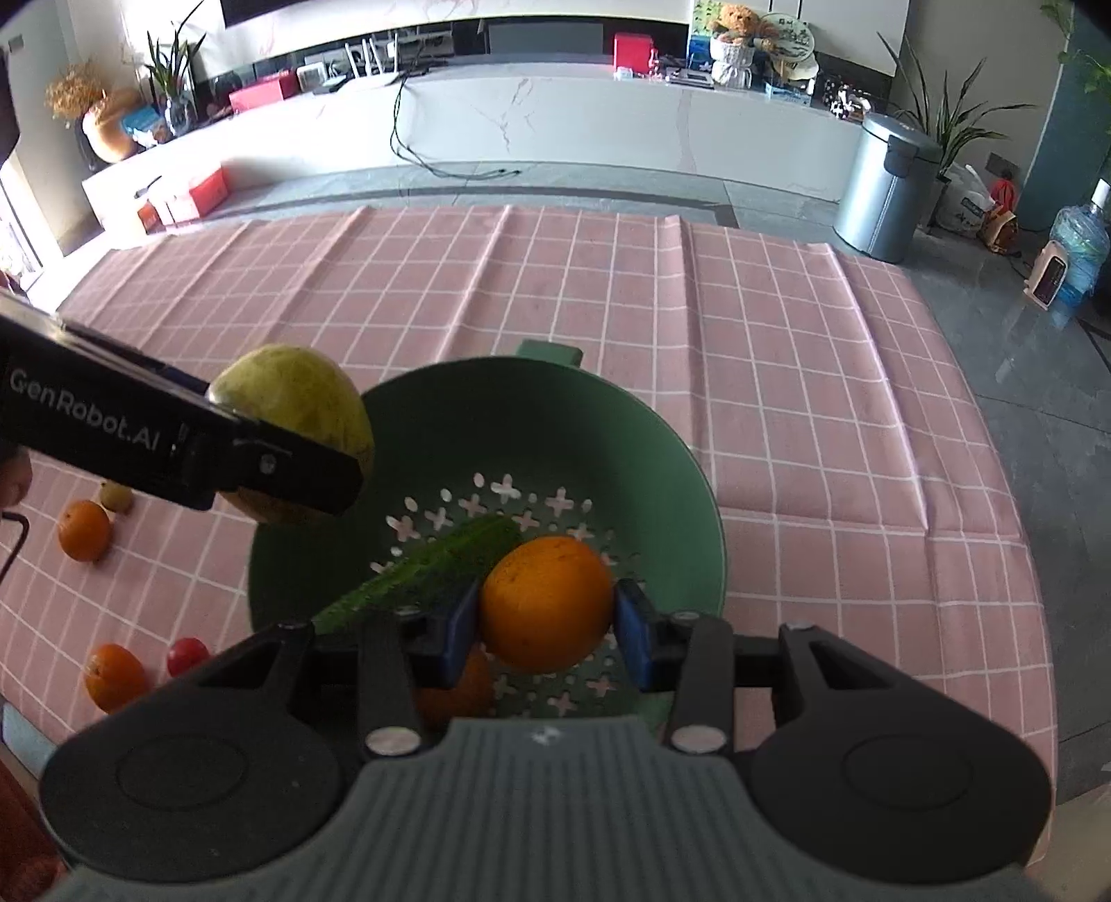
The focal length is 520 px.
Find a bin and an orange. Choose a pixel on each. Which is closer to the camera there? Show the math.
Bin: at (886, 186), depth ~ 101.2 cm
Orange: at (546, 603), depth ~ 12.3 cm
Depths: 12.3 < 101.2
Closer: orange
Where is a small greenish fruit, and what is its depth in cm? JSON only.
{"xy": [117, 497], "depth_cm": 28.0}
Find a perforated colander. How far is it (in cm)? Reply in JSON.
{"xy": [681, 472], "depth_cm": 22.1}
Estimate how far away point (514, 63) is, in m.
1.343
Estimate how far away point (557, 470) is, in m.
0.286
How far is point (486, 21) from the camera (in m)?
1.262
